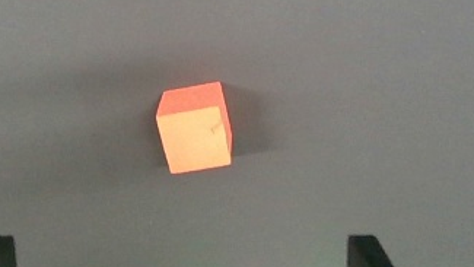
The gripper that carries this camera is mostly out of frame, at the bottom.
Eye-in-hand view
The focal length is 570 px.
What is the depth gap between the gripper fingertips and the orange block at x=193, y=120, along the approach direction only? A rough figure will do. 0.36 meters.
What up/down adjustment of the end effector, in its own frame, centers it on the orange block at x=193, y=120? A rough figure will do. Down: 0.04 meters.
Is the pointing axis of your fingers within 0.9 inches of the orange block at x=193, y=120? Nope.
